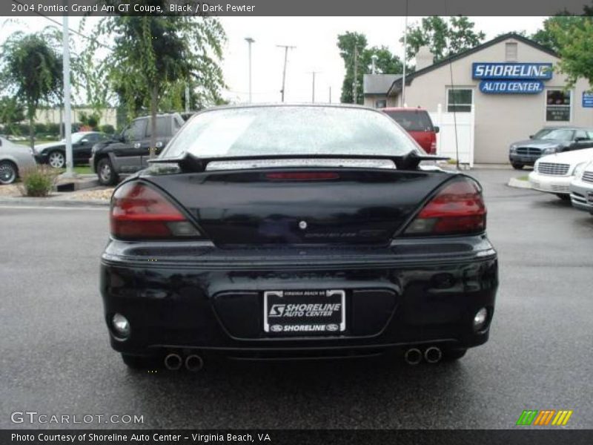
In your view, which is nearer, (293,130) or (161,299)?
(161,299)

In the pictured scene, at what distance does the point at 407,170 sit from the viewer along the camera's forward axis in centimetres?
302

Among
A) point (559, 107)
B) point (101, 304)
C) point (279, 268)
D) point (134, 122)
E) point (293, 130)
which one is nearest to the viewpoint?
point (279, 268)

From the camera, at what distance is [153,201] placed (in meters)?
2.96

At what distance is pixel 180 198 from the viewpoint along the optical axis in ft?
9.64

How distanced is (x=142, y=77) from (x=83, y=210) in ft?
11.0

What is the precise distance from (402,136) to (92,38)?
1158 centimetres

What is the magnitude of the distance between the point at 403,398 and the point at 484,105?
25295 millimetres

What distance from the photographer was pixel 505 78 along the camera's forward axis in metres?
26.5

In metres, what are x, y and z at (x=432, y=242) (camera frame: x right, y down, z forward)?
(0.62, 0.09, 2.94)

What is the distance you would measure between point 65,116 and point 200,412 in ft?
46.0

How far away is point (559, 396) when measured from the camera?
3.27 metres

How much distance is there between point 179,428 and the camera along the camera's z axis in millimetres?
2930

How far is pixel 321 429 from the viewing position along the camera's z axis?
293cm

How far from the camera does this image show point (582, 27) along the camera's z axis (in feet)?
60.1

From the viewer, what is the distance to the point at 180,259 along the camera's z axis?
2832mm

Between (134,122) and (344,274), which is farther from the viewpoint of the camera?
(134,122)

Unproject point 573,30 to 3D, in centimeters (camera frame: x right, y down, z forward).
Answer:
(785, -543, 1831)

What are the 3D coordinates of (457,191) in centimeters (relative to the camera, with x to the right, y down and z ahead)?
(76, -15, 305)

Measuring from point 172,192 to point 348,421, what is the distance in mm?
1336

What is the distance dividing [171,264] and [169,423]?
2.50ft

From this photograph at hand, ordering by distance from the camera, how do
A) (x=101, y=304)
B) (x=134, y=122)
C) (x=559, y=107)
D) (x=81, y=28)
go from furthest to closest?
(x=559, y=107)
(x=134, y=122)
(x=81, y=28)
(x=101, y=304)

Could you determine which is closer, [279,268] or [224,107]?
[279,268]
